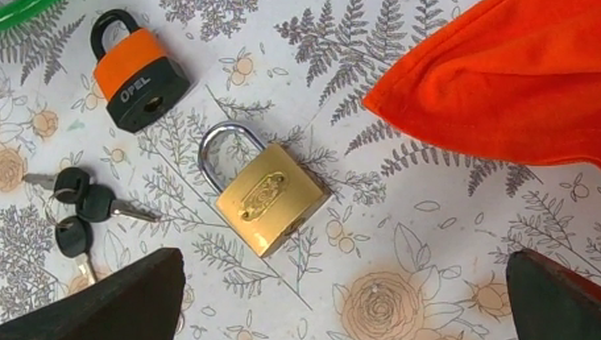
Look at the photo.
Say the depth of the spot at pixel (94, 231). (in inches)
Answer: About 13.6 in.
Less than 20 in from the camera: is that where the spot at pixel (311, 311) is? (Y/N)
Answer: Y.
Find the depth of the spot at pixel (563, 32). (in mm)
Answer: About 254 mm.
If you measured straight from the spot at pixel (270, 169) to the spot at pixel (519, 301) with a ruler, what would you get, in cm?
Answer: About 17.8 cm.
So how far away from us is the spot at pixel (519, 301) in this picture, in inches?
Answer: About 5.3 in.
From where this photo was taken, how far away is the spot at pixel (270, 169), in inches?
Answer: About 11.6 in.
